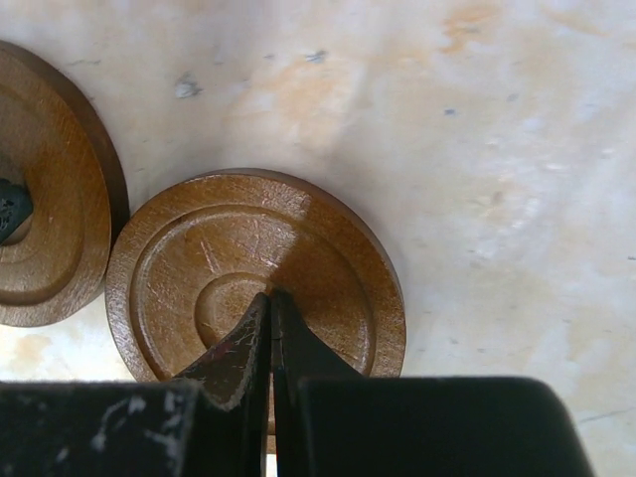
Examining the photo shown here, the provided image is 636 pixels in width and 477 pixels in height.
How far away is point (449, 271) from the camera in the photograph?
0.462 feet

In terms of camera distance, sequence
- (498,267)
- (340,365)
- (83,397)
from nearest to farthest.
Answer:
(83,397), (340,365), (498,267)

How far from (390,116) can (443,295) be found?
0.197 feet

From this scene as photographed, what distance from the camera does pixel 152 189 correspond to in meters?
0.149

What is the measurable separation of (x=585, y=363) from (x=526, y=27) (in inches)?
4.09

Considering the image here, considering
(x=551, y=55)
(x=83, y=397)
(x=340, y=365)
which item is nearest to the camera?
(x=83, y=397)

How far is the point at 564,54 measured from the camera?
11.7cm

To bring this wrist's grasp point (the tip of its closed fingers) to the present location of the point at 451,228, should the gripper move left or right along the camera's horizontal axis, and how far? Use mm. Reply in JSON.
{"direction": "right", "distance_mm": 56}

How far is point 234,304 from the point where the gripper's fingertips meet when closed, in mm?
15

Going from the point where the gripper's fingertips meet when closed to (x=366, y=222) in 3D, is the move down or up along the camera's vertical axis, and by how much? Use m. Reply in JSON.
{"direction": "up", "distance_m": 0.027}

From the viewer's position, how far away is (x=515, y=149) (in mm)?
126

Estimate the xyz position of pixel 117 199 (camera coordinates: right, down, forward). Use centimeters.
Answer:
(-7.1, -1.4, 14.8)

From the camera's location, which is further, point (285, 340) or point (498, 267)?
point (498, 267)

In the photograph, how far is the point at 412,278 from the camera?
14.4 cm

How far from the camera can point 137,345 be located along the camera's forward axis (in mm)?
156

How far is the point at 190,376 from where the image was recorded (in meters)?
0.078

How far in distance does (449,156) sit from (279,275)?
0.064 meters

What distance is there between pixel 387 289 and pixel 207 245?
0.199ft

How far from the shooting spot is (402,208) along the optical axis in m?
0.137

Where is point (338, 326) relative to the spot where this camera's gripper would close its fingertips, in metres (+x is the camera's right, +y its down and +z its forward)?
(0.022, 0.008, -0.004)

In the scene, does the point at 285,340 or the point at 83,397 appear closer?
the point at 83,397

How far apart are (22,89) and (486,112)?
0.148 meters

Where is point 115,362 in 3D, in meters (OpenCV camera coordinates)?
(-0.087, 0.053, 0.178)

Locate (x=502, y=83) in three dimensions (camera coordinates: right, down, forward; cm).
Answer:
(5.0, -4.2, 12.1)

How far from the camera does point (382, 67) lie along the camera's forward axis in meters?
0.125

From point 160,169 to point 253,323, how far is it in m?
0.070
